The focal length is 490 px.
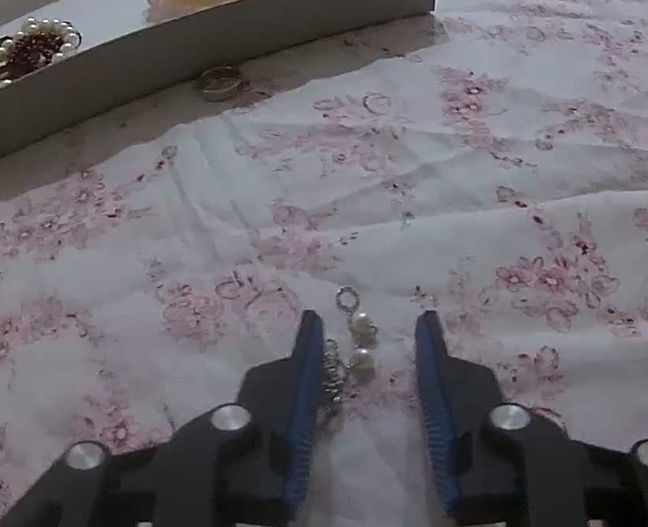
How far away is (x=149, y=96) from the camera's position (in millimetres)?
206

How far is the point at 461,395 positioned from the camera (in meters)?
0.085

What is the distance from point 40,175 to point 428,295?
0.165 metres

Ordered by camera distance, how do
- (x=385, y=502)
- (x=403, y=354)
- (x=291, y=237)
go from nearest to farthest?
(x=385, y=502), (x=403, y=354), (x=291, y=237)

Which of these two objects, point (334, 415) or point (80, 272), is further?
point (80, 272)

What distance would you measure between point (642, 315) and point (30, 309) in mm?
204

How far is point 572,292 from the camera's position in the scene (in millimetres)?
139

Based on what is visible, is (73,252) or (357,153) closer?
(73,252)

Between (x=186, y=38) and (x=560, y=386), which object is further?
(x=186, y=38)

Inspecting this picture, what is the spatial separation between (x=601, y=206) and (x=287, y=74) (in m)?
0.147

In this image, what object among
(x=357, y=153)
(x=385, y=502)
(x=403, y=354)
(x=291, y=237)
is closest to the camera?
(x=385, y=502)

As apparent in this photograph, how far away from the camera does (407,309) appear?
14.1 cm

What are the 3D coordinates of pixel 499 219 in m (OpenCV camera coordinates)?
(0.060, -0.014, 0.158)

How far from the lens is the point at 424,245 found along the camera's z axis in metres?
0.153

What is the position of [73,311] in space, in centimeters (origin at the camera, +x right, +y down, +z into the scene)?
(-8.2, 1.7, 14.4)

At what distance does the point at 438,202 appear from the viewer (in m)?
0.163

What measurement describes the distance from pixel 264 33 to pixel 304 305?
0.137 metres

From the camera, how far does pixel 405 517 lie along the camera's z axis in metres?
0.108

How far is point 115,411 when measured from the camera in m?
0.126

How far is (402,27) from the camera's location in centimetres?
23.3

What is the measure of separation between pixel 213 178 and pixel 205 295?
0.162 ft

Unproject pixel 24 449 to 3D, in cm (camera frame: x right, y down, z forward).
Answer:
(-9.0, 5.8, 11.7)

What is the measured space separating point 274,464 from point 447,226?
0.107 metres
